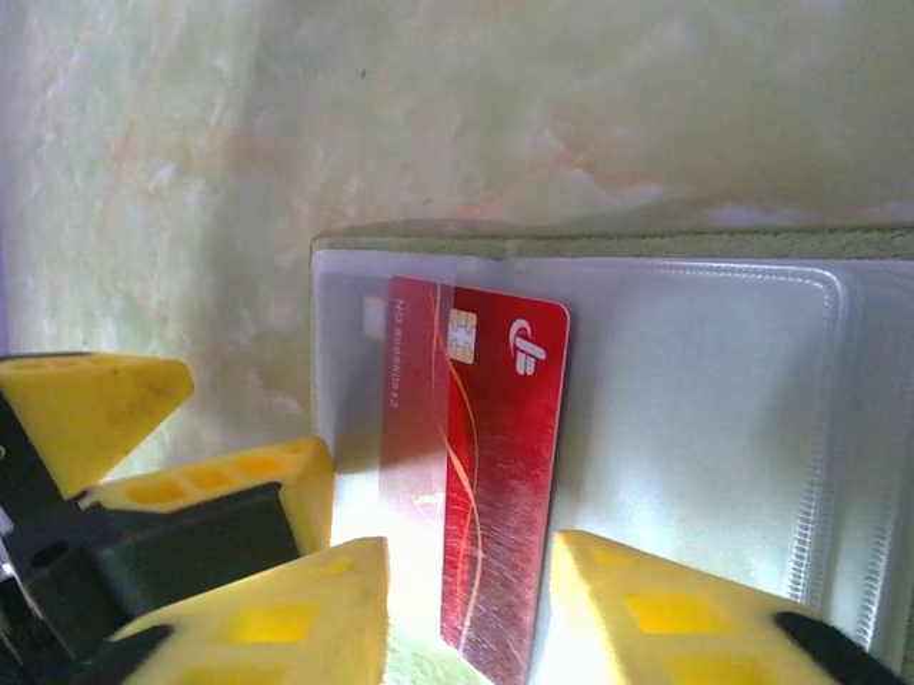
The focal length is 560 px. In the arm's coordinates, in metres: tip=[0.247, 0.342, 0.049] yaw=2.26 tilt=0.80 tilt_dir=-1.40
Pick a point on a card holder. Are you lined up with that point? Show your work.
Card holder: at (686, 414)
Going straight down, the gripper lands at: (581, 502)
Offset right in the image ≈ 0.023 m
Offset up in the image ≈ 0.021 m
Image right, in the arm's axes = (cos(yaw), sin(yaw)) = (cos(2.26), sin(2.26)) = (-0.636, 0.772)
Image up, in the arm's axes = (-sin(yaw), cos(yaw)) = (-0.772, -0.636)
Move = offset right · image right + offset up · image up = 0.023 · (-0.636, 0.772) + 0.021 · (-0.772, -0.636) = (-0.031, 0.004) m
Goal = tip + move = (0.247, 0.342) + (-0.031, 0.004) = (0.216, 0.346) m
Length of the move = √((-0.031)² + 0.004²) = 0.031 m
Lined up (within 0.02 m)? 0.031 ≥ 0.02, so no
